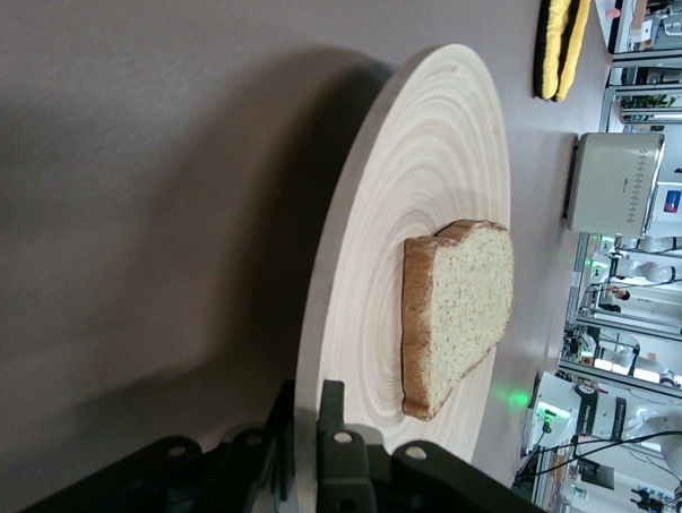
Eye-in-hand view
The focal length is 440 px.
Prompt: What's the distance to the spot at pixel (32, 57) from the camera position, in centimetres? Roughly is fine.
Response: approx. 10 cm

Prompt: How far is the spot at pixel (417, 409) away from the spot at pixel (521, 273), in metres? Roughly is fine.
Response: approx. 0.50 m

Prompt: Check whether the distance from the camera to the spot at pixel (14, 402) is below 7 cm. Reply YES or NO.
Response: NO

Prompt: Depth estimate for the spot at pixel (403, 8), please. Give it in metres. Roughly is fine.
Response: approx. 0.25 m

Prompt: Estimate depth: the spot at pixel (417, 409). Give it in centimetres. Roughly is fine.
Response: approx. 28 cm

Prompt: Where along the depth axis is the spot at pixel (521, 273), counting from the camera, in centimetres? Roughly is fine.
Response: approx. 71 cm

